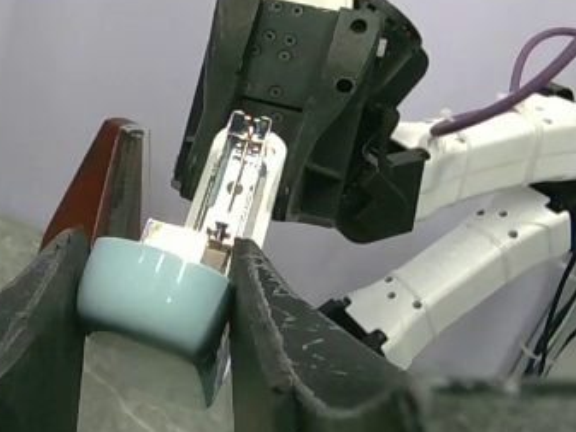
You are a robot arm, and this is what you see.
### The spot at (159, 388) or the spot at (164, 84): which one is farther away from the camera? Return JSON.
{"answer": "spot at (164, 84)"}

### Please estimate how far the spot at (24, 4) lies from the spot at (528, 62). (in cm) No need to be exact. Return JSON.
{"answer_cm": 59}

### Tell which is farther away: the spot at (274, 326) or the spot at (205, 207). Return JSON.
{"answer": "spot at (205, 207)"}

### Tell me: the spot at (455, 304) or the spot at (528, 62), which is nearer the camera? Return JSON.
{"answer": "spot at (455, 304)"}

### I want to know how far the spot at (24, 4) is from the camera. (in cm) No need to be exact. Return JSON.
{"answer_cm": 78}

